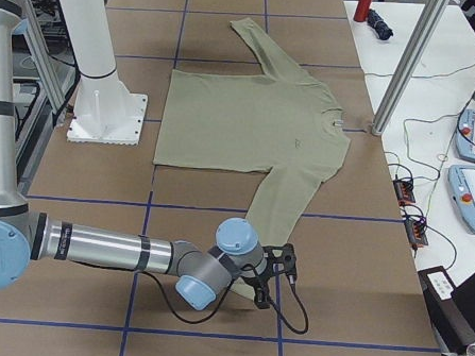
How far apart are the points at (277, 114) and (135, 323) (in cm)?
95.1
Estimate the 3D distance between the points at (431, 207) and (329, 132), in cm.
44.4
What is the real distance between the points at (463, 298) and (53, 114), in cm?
140.4
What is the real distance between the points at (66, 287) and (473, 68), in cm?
203.1
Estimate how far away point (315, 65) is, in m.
1.701
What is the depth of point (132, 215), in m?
1.229
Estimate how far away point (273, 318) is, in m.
1.041
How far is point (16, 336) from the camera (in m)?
1.010
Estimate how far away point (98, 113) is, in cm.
136.8
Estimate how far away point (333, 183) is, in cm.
131.0
